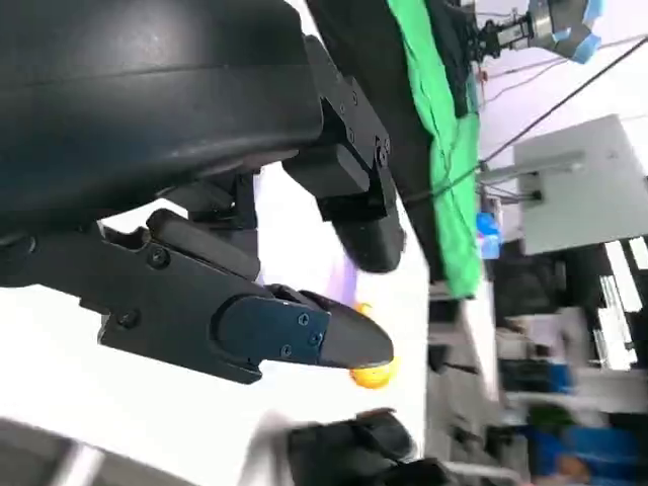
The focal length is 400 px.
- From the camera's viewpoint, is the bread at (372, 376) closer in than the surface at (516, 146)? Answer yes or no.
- Yes
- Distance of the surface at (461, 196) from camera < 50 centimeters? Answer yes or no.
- No
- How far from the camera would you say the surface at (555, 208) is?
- 117.9 centimeters
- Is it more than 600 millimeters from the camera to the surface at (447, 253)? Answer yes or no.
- Yes
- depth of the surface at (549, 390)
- 425.5 centimeters
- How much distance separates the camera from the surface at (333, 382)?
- 43.3 centimeters
